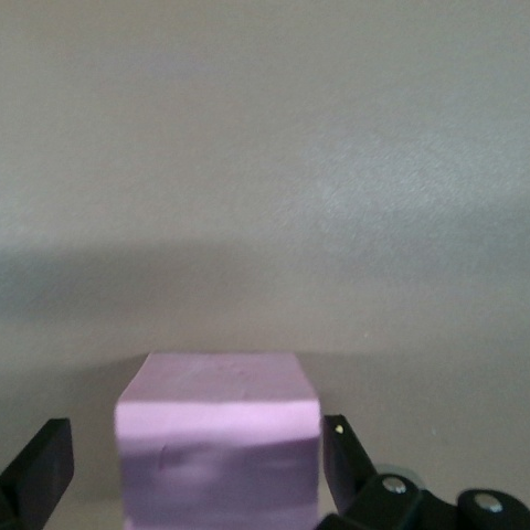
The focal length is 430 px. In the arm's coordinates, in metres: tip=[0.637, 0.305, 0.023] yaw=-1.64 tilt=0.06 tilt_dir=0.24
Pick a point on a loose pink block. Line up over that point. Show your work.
Loose pink block: at (219, 447)
Where the gripper would land: (198, 422)
Offset right in the picture ≈ 0.010 m
Offset up in the picture ≈ 0.007 m (as if seen from straight overhead; perspective puts the point's pixel below the landing spot)
Picture right, in the arm's axes = (cos(yaw), sin(yaw)) = (cos(-1.64), sin(-1.64)) = (-0.069, -0.998)
Picture up, in the arm's axes = (-sin(yaw), cos(yaw)) = (0.998, -0.069)
Move = offset right * picture right + offset up * picture up = 0.010 * (-0.069, -0.998) + 0.007 * (0.998, -0.069) = (0.006, -0.010) m
New position = tip + move = (0.637, 0.305) + (0.006, -0.010) = (0.643, 0.295) m
Length of the move = sqrt(0.006^2 + (-0.010)^2) = 0.012 m
Lined up to begin with (within 0.02 m)? 0.012 < 0.02, so yes
